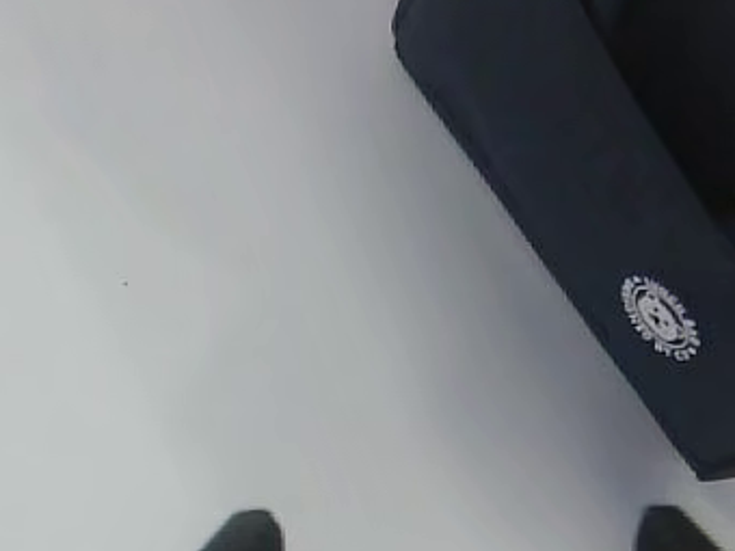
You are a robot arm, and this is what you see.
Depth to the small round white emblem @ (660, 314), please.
Approx. 33.4 centimeters
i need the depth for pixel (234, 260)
Approx. 39.1 centimeters
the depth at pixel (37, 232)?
Approx. 38.4 centimeters
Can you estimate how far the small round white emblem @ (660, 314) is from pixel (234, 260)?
Approx. 15.4 centimeters
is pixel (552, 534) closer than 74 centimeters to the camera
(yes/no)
Yes
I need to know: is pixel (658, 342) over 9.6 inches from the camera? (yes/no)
Yes
